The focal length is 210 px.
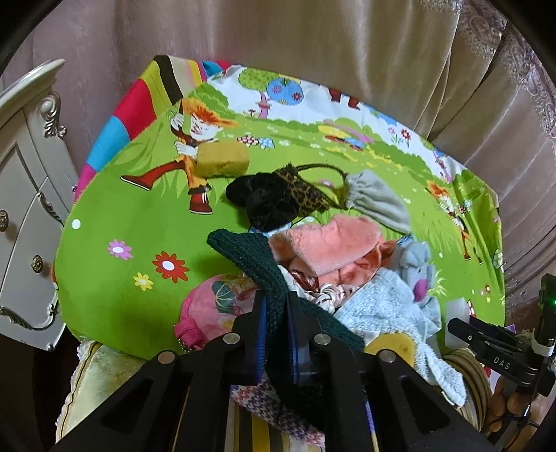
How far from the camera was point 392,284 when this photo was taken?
161mm

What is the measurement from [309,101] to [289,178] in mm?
387

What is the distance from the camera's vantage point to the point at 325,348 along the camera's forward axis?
2.77 inches

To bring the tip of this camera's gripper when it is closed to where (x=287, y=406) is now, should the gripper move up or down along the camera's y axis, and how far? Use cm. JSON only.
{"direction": "down", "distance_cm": 5.8}

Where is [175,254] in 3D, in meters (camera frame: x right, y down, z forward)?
(-0.094, 0.013, 0.190)

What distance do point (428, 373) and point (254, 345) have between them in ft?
0.572

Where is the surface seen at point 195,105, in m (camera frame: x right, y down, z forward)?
(-0.144, -0.246, 0.317)

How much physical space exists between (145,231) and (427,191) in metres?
0.568

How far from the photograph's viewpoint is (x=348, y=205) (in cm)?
27.9

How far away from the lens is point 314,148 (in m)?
0.365

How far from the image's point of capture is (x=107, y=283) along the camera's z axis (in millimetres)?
136

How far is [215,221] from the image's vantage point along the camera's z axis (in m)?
0.224

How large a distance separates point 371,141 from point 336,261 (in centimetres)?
45.6

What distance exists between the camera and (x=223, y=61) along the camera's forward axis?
1.312 ft

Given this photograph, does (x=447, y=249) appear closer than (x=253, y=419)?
No

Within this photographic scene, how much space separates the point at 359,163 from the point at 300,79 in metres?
0.306

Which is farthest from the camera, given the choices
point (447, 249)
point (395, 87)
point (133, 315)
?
point (395, 87)

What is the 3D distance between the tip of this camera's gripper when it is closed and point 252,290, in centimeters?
2.9

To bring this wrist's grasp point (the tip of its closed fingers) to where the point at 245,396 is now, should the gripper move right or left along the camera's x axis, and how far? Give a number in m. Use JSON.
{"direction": "left", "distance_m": 0.018}

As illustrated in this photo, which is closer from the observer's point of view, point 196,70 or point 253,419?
point 253,419

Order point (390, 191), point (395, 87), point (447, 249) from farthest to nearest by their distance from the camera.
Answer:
1. point (395, 87)
2. point (447, 249)
3. point (390, 191)

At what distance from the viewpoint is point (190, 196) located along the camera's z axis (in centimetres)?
23.7

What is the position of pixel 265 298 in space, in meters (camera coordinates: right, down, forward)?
(-0.004, 0.030, 0.106)

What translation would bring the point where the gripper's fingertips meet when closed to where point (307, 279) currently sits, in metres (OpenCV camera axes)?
(0.028, -0.001, 0.049)

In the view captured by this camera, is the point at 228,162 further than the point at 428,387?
Yes

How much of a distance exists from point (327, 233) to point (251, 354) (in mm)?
142

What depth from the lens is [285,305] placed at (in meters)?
0.105
